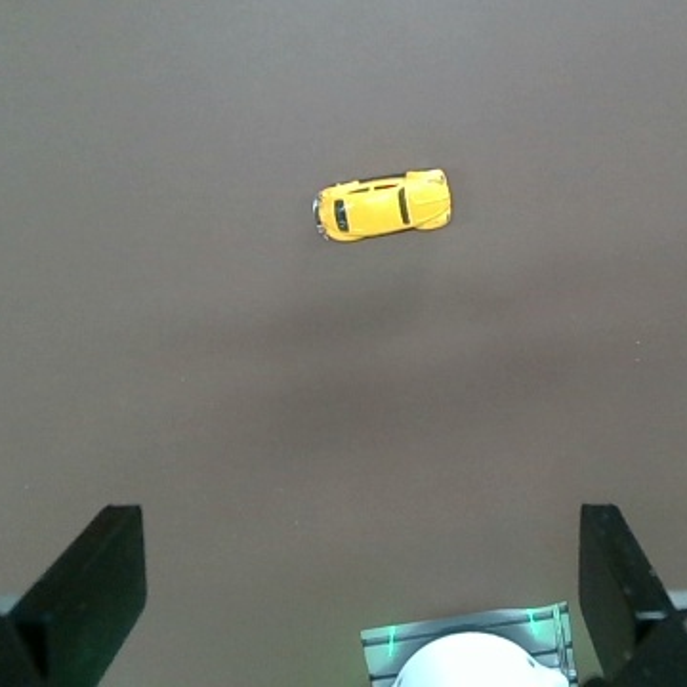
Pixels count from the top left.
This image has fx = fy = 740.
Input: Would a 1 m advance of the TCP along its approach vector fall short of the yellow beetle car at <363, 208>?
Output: No
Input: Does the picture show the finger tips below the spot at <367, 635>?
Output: No.
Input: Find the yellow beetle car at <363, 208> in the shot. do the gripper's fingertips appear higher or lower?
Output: In the shot, the gripper's fingertips appear lower than the yellow beetle car at <363, 208>.
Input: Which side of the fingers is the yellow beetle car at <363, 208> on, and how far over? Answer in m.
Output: 0.027 m to the left or so.
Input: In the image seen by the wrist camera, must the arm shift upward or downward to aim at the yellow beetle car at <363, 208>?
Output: Shift up, then it points at the yellow beetle car at <363, 208>.
